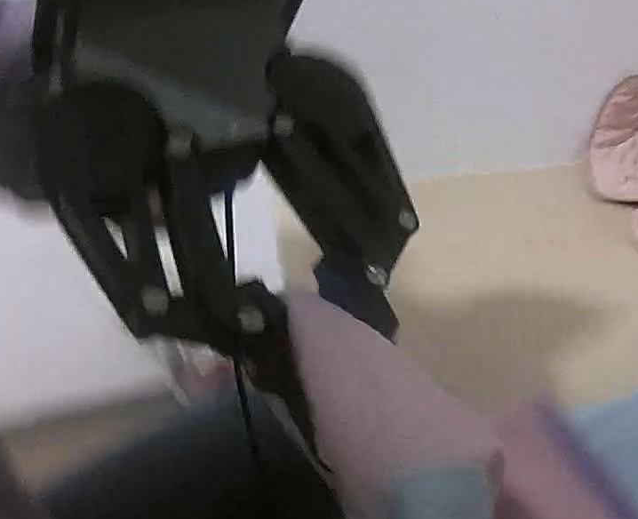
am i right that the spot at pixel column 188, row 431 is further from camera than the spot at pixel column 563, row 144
no

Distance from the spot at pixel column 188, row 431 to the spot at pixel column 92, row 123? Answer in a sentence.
They're about 22.9 cm apart.

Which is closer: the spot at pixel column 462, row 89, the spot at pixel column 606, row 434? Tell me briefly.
The spot at pixel column 606, row 434, it seems.

